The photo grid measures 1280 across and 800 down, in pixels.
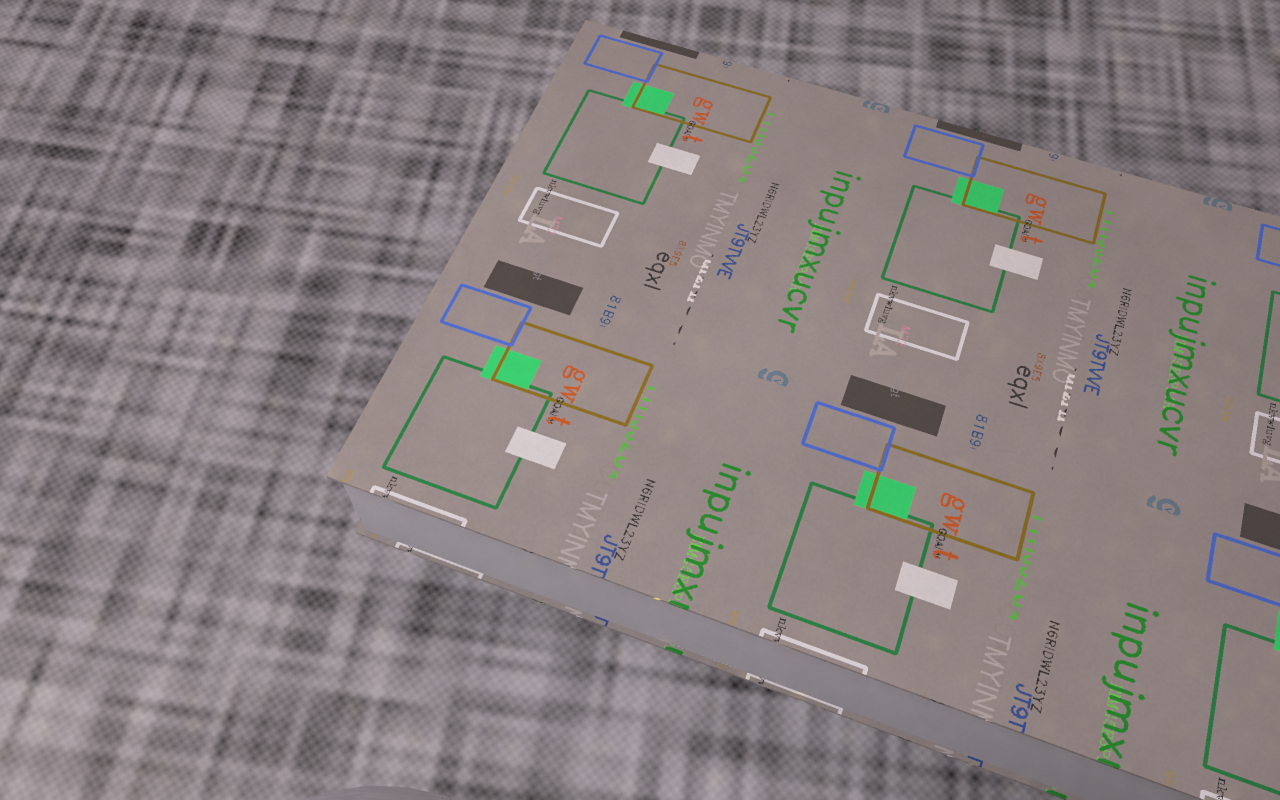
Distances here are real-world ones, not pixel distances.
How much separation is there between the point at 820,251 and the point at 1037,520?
0.08m

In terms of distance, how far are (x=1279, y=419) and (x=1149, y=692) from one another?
7.7 cm

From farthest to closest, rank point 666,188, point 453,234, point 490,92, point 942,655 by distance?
point 490,92 > point 453,234 > point 666,188 > point 942,655

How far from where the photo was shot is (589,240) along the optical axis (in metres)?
0.29

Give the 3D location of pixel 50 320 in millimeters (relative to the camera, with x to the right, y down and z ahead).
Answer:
(-162, -22, 322)

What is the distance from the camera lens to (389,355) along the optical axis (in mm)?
317

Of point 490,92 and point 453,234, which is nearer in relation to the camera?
point 453,234

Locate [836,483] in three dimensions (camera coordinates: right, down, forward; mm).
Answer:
(44, 19, 263)

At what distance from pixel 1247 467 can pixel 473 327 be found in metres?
0.18

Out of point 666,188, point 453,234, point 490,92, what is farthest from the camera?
point 490,92

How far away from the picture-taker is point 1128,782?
0.24 meters

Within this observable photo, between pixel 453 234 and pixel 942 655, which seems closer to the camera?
pixel 942 655

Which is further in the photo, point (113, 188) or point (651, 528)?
point (113, 188)

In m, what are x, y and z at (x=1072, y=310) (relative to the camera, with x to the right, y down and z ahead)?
(0.106, -0.022, 0.286)

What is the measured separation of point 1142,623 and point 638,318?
5.16 inches

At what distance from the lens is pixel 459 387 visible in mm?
274

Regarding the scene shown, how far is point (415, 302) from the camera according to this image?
0.33 metres

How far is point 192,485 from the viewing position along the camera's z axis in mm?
298

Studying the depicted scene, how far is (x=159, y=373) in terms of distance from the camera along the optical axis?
12.36 inches

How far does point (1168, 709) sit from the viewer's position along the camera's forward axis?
23.9 centimetres

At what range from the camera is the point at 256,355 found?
317 mm

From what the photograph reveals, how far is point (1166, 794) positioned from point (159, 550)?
23.6 centimetres

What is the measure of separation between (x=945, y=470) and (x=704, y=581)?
6.1cm
